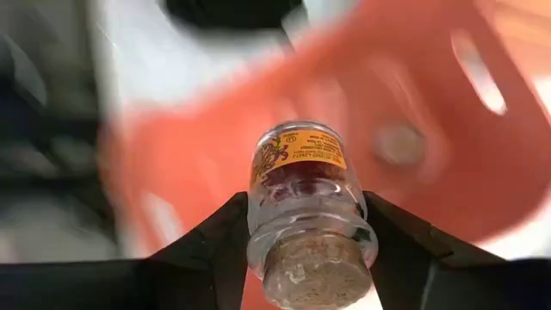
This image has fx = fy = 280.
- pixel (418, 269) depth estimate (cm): 6.4
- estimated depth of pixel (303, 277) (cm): 7.7
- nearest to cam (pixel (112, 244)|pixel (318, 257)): pixel (318, 257)
